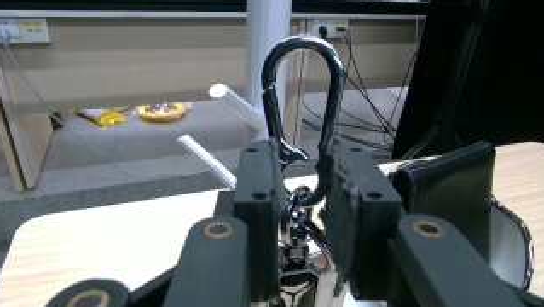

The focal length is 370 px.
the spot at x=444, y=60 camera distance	1.4 meters
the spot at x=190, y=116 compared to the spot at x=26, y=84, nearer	The spot at x=26, y=84
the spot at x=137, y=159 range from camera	1.8 meters
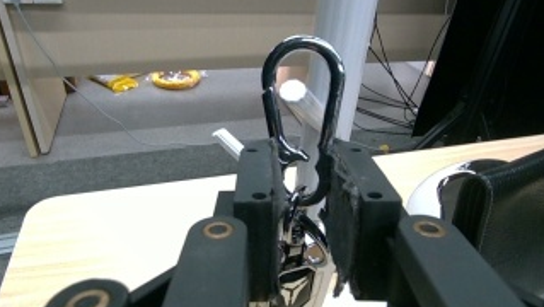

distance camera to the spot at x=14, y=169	1.4 meters
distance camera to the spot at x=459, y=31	1.3 meters
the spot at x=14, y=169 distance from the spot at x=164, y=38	0.8 meters
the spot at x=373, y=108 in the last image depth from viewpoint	1.9 meters
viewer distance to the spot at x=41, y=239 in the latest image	0.3 meters
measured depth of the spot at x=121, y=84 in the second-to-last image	1.4 meters
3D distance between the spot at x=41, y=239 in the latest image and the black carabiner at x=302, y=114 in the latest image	0.3 meters
